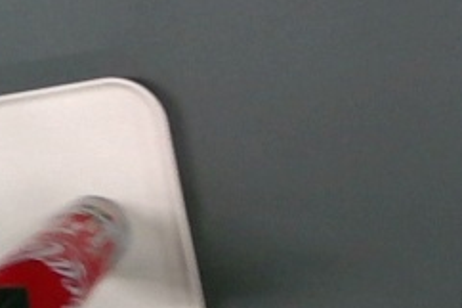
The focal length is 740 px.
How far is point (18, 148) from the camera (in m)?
0.49
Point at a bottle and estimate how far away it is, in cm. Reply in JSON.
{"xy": [79, 245], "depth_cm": 43.0}
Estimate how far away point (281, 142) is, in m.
0.48
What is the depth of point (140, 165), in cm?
49.0
